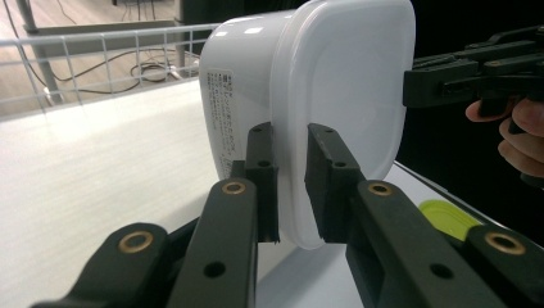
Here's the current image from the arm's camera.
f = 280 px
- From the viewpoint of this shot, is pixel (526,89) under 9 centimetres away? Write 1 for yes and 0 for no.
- 0
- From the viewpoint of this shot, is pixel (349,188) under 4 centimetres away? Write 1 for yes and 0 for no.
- 0
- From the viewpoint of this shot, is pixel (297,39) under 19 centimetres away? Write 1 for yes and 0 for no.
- 1
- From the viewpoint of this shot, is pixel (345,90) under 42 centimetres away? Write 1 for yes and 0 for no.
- 1
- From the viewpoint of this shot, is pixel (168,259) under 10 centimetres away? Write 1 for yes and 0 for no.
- 1
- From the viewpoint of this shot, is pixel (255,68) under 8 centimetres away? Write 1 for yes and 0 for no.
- 0
